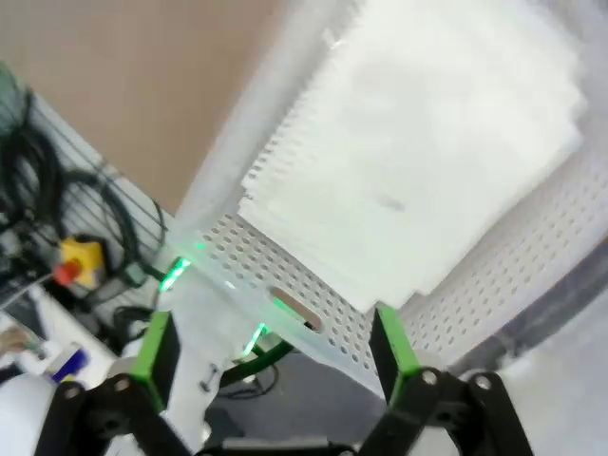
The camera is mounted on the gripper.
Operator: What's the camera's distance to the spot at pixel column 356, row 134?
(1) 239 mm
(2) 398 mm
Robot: (1) 239 mm
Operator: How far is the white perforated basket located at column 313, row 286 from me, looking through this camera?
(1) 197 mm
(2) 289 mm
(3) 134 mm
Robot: (2) 289 mm
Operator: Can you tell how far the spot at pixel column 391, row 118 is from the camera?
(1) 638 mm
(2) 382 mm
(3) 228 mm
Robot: (3) 228 mm
